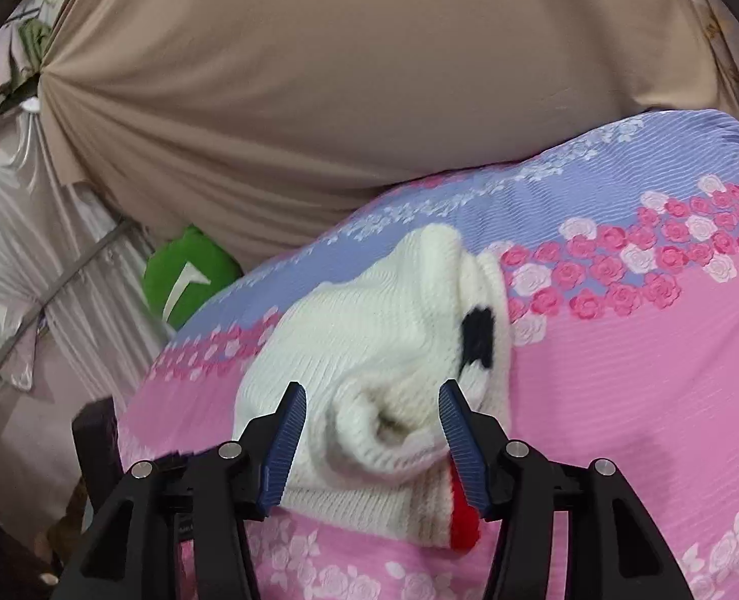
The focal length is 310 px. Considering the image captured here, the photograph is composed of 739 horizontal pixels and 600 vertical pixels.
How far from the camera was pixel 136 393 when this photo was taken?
755mm

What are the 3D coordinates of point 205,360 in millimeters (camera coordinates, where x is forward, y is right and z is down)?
(562, -329, 120)

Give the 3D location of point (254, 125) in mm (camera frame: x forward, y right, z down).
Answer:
(479, -208, -319)

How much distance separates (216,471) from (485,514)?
69 millimetres

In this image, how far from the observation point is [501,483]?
6.5 centimetres

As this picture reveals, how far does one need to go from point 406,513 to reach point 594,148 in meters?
0.445

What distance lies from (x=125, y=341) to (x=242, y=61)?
0.883 m

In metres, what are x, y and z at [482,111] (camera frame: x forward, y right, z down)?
(0.386, 0.168, -0.284)

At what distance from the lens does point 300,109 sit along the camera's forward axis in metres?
0.439

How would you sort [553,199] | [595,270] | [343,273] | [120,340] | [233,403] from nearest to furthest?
1. [595,270]
2. [553,199]
3. [233,403]
4. [343,273]
5. [120,340]

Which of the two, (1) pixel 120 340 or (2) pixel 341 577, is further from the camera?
(1) pixel 120 340

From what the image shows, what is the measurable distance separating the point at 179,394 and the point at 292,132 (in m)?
0.546

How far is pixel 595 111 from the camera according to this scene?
1.024 feet

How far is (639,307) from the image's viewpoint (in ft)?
0.562

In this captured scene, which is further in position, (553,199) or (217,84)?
(217,84)

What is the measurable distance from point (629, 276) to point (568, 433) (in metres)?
0.142

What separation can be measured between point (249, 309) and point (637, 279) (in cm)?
59.9

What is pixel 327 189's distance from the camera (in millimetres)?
619

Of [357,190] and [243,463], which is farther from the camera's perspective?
[357,190]

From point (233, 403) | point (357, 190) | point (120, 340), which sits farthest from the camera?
point (120, 340)

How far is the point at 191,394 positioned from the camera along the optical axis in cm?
50.0

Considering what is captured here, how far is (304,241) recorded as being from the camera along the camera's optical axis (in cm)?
76.8

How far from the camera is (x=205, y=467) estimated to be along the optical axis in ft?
0.212
